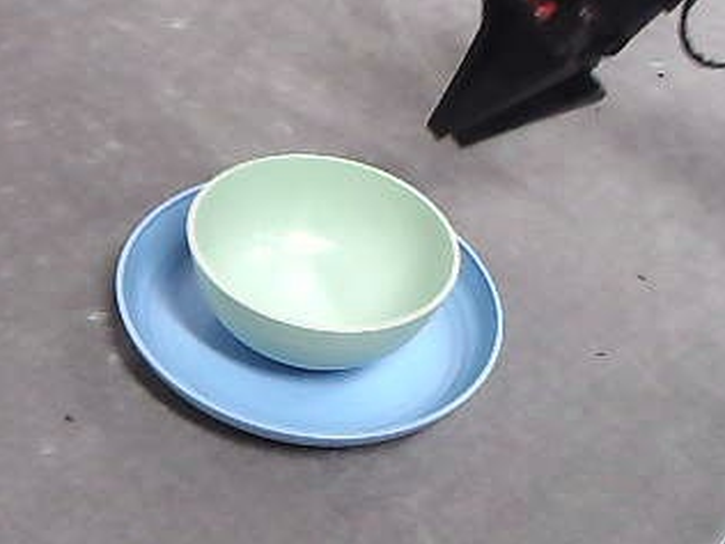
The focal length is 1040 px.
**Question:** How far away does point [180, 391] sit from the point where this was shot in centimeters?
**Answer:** 48.4 centimeters.

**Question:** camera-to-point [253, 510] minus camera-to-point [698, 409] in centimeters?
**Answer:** -9.9 centimeters.

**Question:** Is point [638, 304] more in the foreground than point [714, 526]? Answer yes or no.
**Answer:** No.

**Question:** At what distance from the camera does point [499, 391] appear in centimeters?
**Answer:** 54.6 centimeters.

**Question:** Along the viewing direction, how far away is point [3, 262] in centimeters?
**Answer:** 55.3 centimeters.

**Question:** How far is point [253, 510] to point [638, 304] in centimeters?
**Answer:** 28.0 centimeters.

